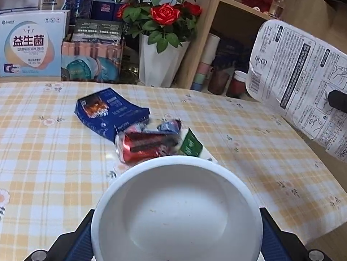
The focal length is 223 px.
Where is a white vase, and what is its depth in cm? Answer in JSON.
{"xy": [158, 58], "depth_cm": 68.7}
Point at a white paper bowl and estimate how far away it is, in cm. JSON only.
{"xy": [176, 228], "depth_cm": 13.1}
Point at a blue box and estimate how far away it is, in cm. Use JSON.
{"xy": [111, 113], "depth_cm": 51.7}
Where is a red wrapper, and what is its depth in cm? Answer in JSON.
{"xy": [146, 142], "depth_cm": 40.0}
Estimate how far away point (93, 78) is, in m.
0.660
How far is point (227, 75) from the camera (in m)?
0.850
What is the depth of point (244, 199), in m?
0.105
